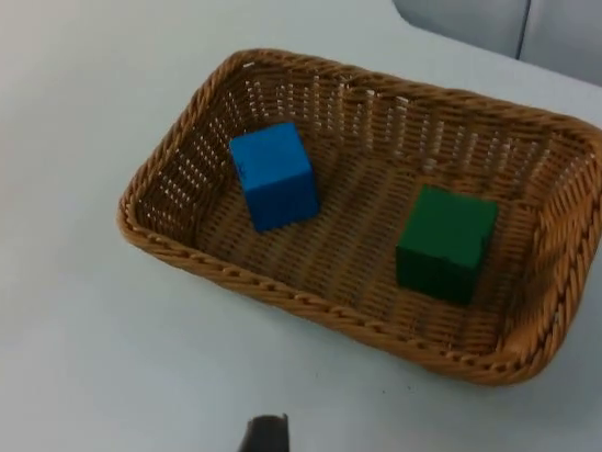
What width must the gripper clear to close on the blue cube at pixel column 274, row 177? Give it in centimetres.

4.9 cm

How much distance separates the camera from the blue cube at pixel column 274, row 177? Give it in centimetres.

45.3 cm

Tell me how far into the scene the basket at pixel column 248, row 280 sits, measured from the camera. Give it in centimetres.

41.4 cm

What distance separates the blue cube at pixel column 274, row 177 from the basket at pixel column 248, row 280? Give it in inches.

3.2 in

